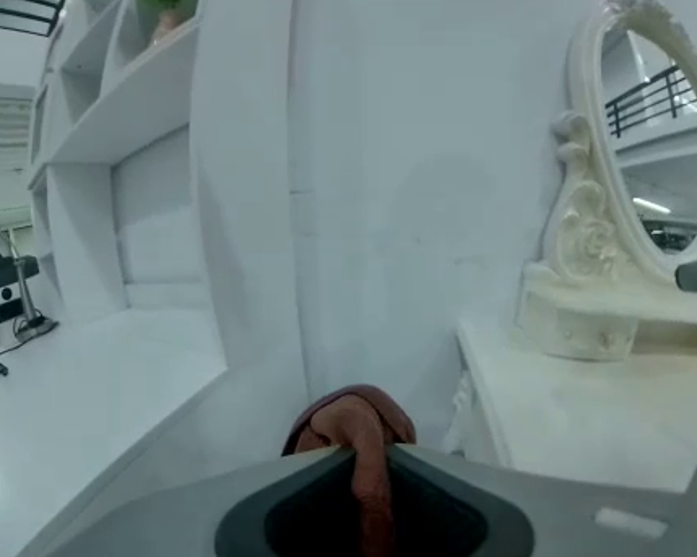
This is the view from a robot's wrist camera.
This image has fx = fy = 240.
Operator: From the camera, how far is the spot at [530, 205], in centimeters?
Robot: Approximately 40.4 centimeters
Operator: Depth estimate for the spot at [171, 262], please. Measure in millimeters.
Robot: Approximately 630 millimeters
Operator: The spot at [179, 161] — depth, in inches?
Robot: Approximately 22.6 inches
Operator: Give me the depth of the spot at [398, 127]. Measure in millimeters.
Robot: Approximately 449 millimeters
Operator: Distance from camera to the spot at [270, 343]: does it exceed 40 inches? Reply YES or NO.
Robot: NO
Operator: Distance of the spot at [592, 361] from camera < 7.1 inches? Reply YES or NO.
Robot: NO
